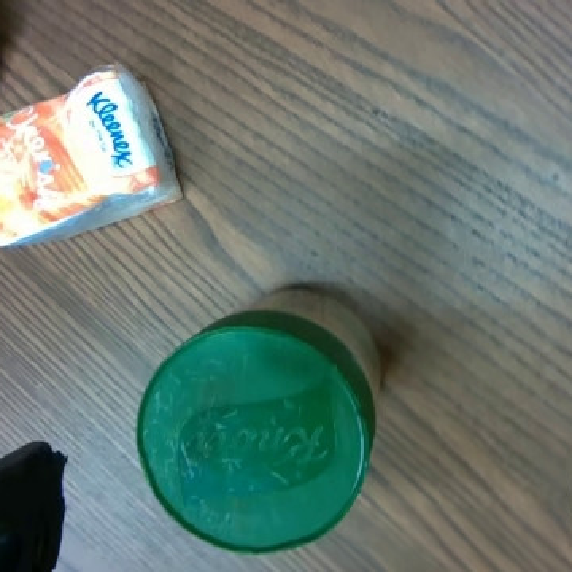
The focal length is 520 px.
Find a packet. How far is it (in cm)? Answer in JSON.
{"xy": [70, 158], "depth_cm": 19.3}
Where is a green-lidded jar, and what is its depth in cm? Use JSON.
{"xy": [258, 410], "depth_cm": 13.4}
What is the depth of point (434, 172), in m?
0.21
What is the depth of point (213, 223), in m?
0.22
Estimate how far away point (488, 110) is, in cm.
20.4
